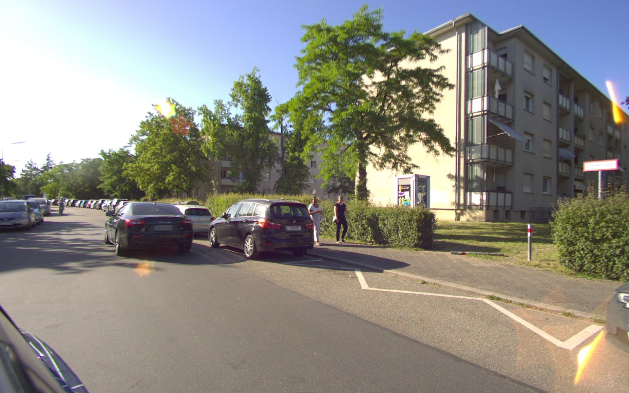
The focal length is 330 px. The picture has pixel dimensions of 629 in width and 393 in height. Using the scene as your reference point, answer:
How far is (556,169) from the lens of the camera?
81.3 feet

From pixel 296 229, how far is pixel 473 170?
47.6 ft

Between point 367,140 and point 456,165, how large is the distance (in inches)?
313

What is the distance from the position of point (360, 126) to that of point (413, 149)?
7.94m

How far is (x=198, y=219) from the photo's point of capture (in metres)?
8.29

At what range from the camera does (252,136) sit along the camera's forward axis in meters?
43.4

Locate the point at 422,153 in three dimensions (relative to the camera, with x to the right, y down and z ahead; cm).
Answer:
(744, -269, 2156)

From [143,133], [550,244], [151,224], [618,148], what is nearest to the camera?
[151,224]

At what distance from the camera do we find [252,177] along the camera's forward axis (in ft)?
144

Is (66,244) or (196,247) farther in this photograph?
(66,244)

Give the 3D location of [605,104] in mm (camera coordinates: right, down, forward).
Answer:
(30499, -9096, 33726)

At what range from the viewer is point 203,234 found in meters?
8.23

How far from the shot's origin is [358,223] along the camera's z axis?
12.2 m

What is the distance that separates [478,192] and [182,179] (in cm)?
4084

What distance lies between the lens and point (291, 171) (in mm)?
40350

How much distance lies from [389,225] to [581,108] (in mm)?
29493

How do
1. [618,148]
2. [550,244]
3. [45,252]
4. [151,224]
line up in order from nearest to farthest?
[151,224], [45,252], [550,244], [618,148]

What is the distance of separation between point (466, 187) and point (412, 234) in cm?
1109

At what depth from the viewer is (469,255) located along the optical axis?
9104 mm

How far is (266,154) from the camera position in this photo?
144 ft

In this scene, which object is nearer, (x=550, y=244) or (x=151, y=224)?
(x=151, y=224)

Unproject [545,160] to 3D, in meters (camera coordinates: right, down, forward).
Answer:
(16.95, -2.42, 23.47)

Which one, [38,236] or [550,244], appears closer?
[550,244]
